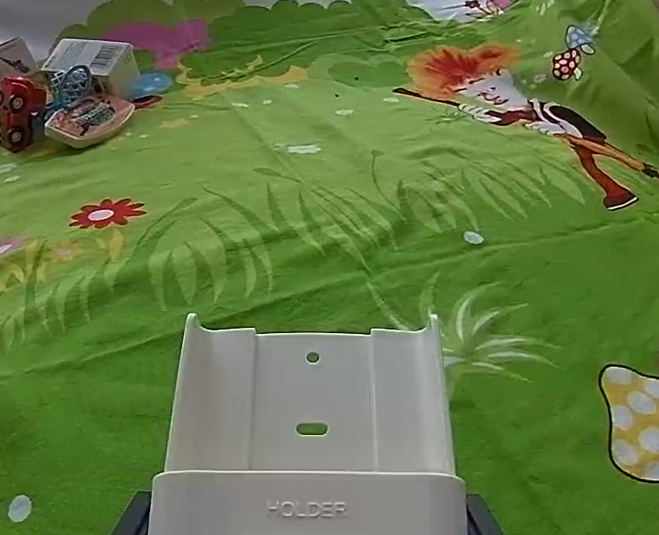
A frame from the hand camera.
does the point at <278, 460> sit closer to the lens than the point at <484, 378> does
Answer yes or no.
yes
the depth at the point at <503, 71> (meters)? Use a full sentence.
The point at <503, 71> is at a depth of 0.476 m.
What's the camera's distance to the point at <5, 182> (meters)? Use a full sentence.
In this image, the depth of the point at <5, 182> is roughly 0.313 m.
How far away does the white holder at <305, 527> sit from the point where this was shot (meters)? Use a full sentence.
The distance from the camera to the white holder at <305, 527> comes out to 0.091 m.
